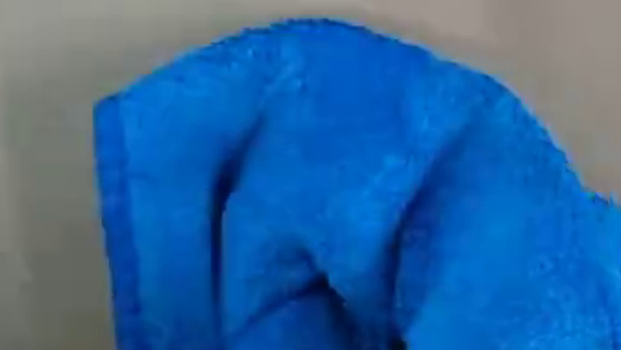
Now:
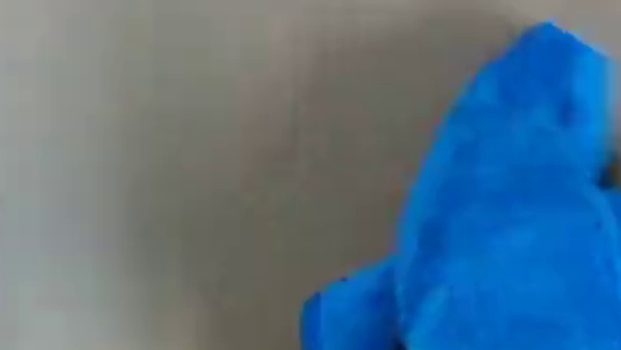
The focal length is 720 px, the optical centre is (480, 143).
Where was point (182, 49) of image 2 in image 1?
out of view
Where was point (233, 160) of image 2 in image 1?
out of view
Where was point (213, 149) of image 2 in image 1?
out of view
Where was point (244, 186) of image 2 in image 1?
out of view
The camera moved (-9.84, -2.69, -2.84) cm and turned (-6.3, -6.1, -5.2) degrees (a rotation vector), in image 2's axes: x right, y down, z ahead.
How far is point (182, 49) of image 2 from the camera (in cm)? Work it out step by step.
Same point in image 1: out of view, so can't triangulate
Depth ≈ 17.6 cm
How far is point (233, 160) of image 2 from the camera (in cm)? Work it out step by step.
Same point in image 1: out of view, so can't triangulate
Depth ≈ 18.0 cm
